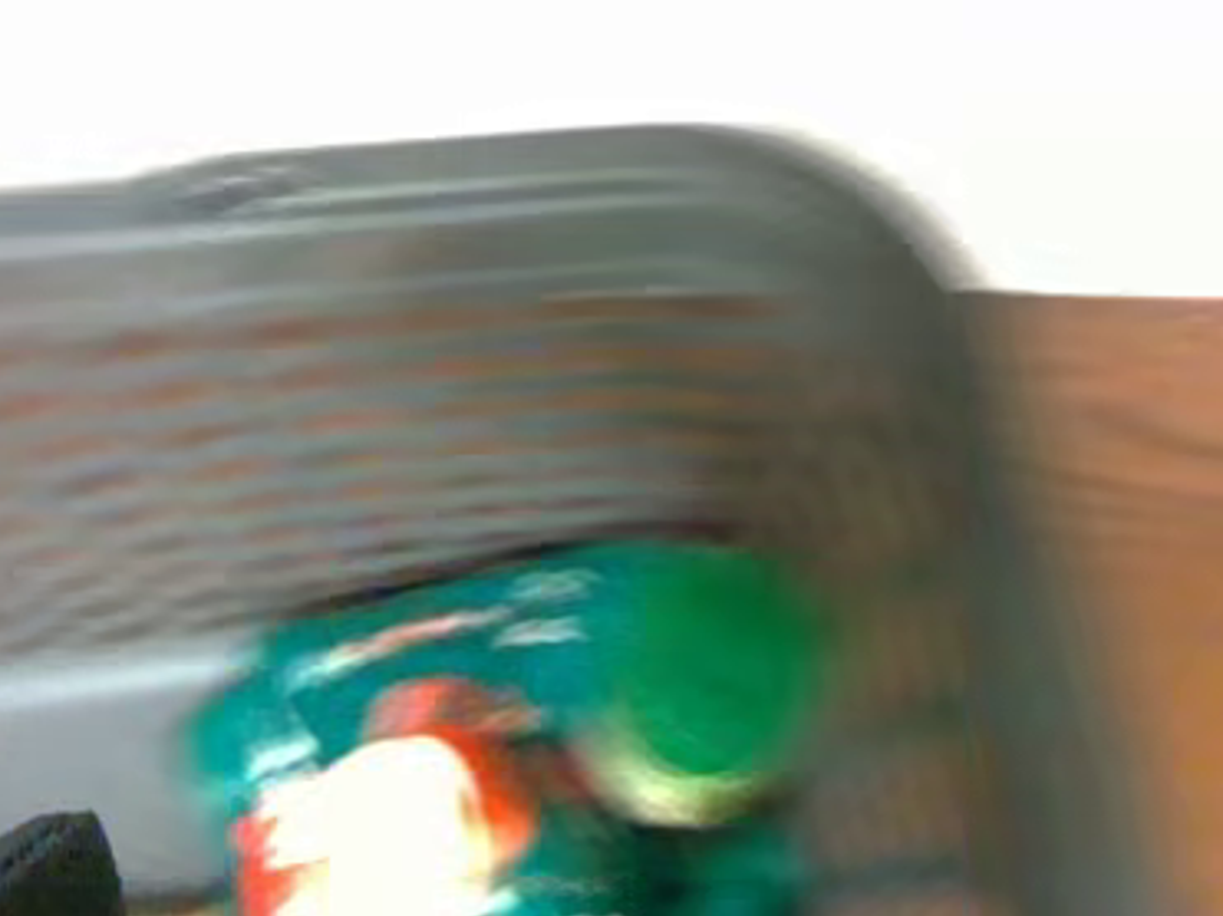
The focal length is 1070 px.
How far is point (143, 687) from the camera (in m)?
0.423
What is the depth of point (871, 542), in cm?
27.7
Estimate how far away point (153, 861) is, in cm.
40.7
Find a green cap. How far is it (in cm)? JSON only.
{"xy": [720, 650], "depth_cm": 32.6}
